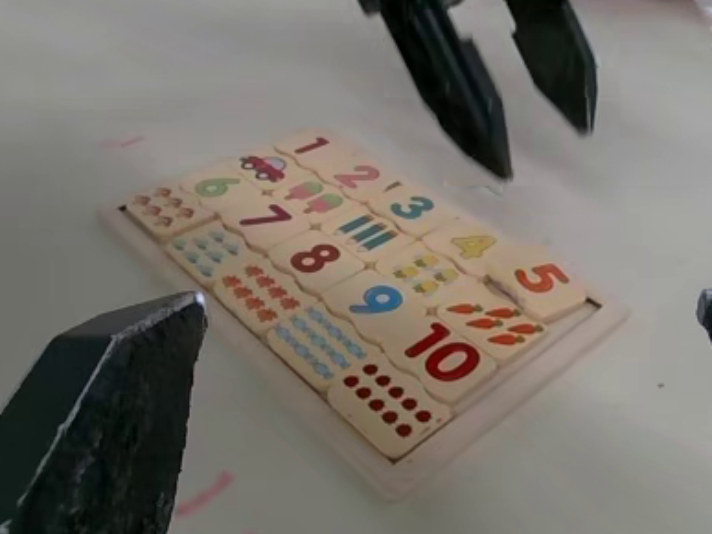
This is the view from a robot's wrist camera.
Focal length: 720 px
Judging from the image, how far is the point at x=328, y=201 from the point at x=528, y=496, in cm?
about 16.8 centimetres
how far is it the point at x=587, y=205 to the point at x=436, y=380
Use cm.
about 13.7 centimetres
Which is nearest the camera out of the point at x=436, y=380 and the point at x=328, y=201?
the point at x=436, y=380
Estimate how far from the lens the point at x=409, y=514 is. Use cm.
about 21.3 centimetres
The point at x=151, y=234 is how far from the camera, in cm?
about 31.8 centimetres
